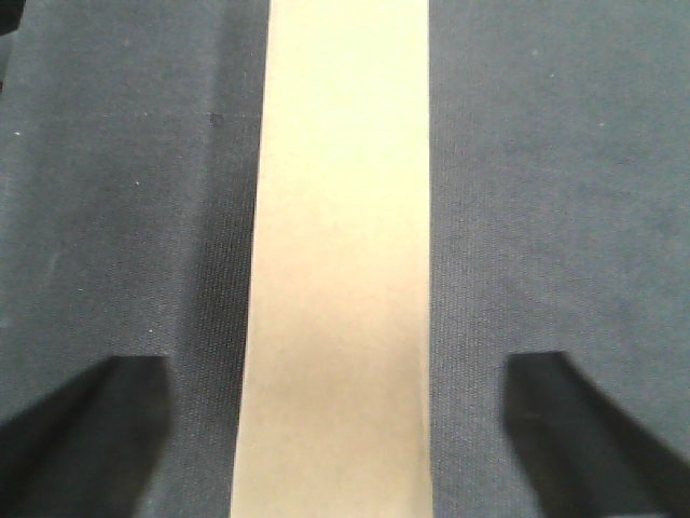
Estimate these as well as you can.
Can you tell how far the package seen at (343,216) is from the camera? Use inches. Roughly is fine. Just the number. 5
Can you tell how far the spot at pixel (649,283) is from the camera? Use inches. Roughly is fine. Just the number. 13
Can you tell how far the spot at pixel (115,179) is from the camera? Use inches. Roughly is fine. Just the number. 13
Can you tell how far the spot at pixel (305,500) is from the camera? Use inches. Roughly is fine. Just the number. 5
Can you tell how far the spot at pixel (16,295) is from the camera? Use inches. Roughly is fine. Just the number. 12
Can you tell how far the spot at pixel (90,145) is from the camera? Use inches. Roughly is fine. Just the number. 13
